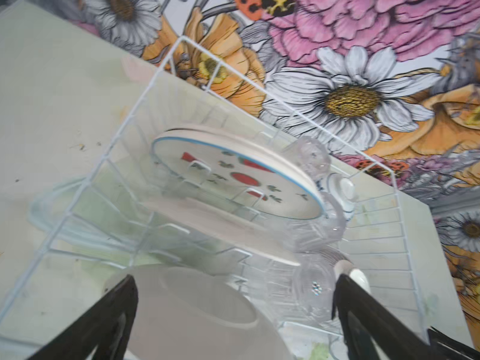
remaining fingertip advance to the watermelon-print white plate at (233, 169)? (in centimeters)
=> 13.6
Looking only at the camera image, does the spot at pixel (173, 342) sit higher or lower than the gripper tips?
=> lower
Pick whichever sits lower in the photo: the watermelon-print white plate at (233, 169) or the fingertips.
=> the fingertips
